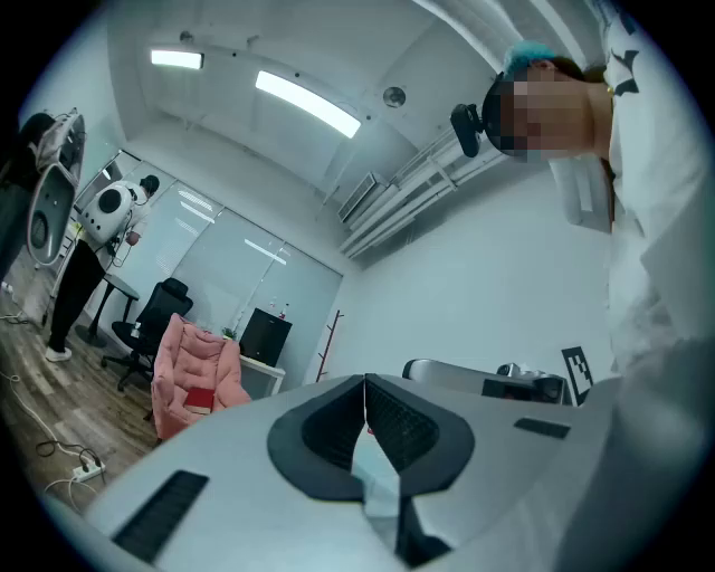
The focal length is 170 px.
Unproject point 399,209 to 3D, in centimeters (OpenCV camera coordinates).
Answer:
(46.0, -92.8, 184.5)

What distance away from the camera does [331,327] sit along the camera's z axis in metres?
2.398

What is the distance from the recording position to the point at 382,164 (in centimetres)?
192.4

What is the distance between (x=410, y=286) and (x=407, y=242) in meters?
0.744

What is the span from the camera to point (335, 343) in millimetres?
2355

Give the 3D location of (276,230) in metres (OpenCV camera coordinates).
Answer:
(-1.267, -0.871, 2.316)

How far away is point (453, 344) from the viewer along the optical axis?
1.025 meters

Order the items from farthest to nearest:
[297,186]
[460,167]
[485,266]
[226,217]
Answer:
[297,186]
[226,217]
[460,167]
[485,266]

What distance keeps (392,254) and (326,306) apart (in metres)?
1.241

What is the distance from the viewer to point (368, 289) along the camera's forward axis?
2.425 metres

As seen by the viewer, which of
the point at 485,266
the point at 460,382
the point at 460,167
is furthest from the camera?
the point at 460,167

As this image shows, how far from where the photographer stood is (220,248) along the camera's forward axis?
1851 mm

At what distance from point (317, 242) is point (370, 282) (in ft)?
3.525

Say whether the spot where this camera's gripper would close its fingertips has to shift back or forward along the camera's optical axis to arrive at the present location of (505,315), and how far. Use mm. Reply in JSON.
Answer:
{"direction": "forward", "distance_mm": 698}

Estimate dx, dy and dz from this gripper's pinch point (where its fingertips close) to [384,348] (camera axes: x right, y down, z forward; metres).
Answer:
(0.228, 0.523, 1.443)

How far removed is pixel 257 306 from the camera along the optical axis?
6.474 ft

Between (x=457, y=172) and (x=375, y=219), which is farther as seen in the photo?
(x=375, y=219)

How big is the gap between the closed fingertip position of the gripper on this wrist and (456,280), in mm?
1372

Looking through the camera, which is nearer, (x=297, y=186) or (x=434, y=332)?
(x=434, y=332)

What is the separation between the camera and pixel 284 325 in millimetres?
1607

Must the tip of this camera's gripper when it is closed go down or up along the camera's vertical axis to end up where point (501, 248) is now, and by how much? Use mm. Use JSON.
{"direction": "up", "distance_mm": 342}

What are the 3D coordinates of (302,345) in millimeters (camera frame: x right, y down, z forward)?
(-792, 788, 2158)

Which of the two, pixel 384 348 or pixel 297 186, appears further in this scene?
pixel 297 186

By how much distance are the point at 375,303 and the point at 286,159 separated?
2590mm

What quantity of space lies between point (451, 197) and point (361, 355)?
7.091ft

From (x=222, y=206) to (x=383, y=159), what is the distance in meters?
2.388

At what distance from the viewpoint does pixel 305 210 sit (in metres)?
2.645
